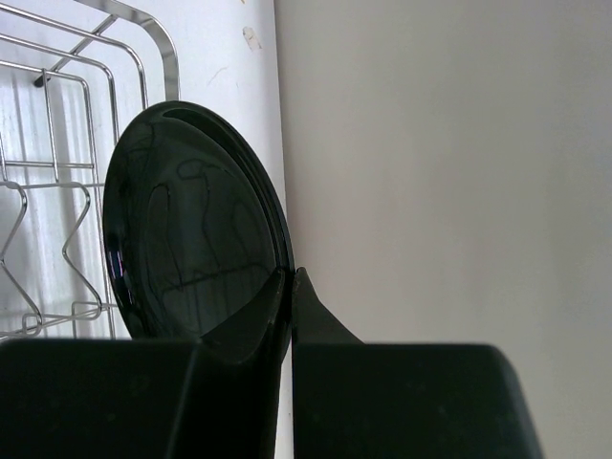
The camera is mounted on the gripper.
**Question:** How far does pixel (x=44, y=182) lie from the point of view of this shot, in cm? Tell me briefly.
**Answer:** Maybe 27.1 cm.

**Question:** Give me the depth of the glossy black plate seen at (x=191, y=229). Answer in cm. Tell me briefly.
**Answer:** Around 17.9 cm.

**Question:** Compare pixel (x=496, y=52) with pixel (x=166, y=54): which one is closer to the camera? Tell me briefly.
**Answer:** pixel (x=166, y=54)

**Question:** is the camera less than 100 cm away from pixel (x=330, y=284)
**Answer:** Yes.

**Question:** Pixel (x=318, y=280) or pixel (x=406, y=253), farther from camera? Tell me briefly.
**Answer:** Pixel (x=318, y=280).

